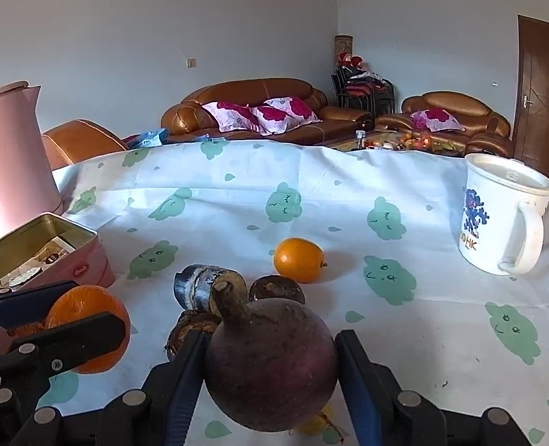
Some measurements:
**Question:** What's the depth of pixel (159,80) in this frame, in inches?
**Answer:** approximately 98.7 in

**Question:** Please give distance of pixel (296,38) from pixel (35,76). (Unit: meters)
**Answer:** approximately 3.002 m

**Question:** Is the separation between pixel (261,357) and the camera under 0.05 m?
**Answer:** nope

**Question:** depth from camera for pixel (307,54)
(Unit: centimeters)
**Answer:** approximately 372.2 cm

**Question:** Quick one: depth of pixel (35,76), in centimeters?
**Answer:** approximately 168.0 cm

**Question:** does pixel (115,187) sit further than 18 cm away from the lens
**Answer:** yep

